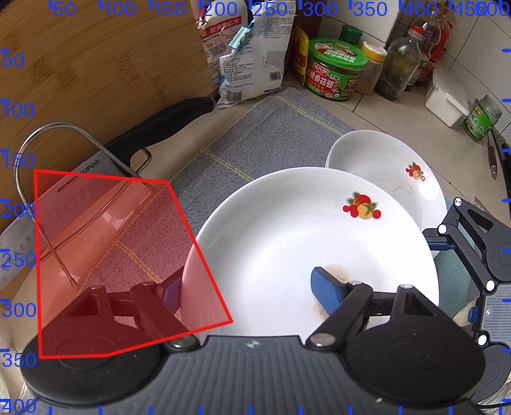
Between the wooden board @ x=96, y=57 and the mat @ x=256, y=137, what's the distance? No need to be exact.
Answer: 21 cm
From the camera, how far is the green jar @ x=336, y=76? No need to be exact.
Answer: 31 cm
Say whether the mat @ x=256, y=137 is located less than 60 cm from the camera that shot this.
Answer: yes
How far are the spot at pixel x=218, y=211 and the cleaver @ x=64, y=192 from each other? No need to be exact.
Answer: 14 cm
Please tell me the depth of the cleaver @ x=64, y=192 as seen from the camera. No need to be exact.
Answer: 15 cm
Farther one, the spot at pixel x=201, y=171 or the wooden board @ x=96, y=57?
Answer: the spot at pixel x=201, y=171
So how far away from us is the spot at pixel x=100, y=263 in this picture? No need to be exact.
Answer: 21 cm
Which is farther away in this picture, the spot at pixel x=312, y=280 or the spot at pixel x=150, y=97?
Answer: the spot at pixel x=150, y=97
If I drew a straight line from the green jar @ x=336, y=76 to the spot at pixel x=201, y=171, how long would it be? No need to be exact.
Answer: 25 cm
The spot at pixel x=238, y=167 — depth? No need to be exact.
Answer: 27 cm
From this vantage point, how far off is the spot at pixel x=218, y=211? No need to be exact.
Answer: 14 cm
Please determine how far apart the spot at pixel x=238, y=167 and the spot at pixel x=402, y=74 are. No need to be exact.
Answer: 37 cm
